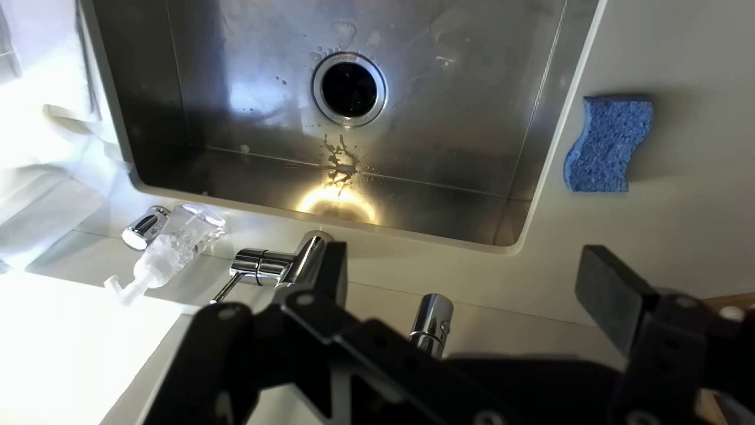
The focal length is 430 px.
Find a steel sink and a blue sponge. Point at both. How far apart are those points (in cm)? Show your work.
Steel sink: pixel (436, 124), depth ≈ 68.1 cm
Blue sponge: pixel (610, 144), depth ≈ 46.2 cm
Offset in the image plane ≈ 17.1 cm
Depth offset = 68.1 − 46.2 = 21.9 cm
Distance = √(offset in the image plane² + depth offset²) = √(17.1² + 21.9²) = 27.8 cm
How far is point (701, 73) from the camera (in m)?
0.429
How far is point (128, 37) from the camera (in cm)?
58.2
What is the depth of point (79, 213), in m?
0.629
